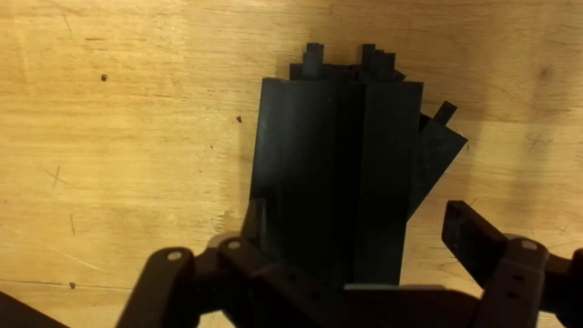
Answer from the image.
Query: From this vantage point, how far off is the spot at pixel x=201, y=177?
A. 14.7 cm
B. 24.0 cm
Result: B. 24.0 cm
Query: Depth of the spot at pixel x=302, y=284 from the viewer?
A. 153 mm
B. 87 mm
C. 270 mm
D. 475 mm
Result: B. 87 mm
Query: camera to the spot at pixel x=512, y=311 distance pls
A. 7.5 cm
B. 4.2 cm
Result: A. 7.5 cm
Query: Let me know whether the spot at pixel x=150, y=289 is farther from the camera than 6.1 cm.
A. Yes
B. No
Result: A. Yes
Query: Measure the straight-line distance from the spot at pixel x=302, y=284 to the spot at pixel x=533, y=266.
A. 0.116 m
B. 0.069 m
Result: B. 0.069 m
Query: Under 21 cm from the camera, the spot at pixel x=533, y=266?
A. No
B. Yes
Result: B. Yes
